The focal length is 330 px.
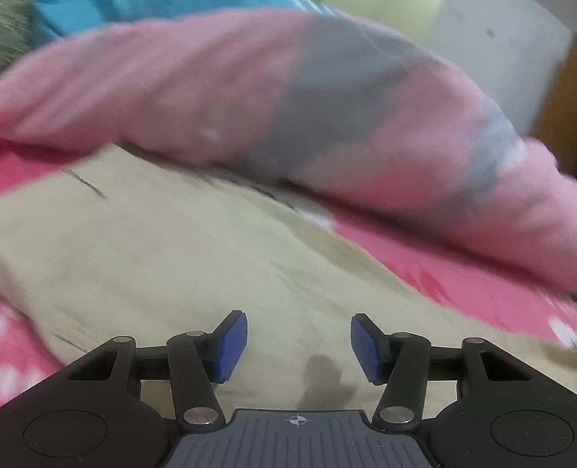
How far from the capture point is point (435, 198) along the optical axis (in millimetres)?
424

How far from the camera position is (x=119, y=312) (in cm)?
13.4

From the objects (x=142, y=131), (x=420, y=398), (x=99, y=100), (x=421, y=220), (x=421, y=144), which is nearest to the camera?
(x=420, y=398)

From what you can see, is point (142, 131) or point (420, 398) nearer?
point (420, 398)

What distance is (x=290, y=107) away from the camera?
0.328m

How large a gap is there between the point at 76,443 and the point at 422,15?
7.205 ft

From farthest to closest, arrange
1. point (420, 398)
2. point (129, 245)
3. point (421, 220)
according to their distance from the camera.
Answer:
point (421, 220), point (129, 245), point (420, 398)

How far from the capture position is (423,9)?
5.014 feet

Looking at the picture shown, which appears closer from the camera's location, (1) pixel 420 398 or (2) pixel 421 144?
(1) pixel 420 398

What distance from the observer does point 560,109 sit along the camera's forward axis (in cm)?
162.7

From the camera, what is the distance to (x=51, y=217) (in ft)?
0.520

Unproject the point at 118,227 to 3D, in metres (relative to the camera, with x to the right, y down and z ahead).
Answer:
(-0.100, -0.004, 0.177)

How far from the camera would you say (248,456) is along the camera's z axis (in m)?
0.049

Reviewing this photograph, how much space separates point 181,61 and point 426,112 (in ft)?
0.928

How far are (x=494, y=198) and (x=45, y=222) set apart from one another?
515mm

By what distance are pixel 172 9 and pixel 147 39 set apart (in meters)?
0.090

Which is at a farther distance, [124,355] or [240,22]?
[240,22]

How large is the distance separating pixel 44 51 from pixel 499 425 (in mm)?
403

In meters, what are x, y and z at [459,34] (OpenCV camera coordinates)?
(1.201, -1.435, 1.800)

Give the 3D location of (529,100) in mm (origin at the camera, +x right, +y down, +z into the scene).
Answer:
(1814, -1032, 1854)

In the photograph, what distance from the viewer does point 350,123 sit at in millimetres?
351

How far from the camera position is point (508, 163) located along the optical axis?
40.4 cm
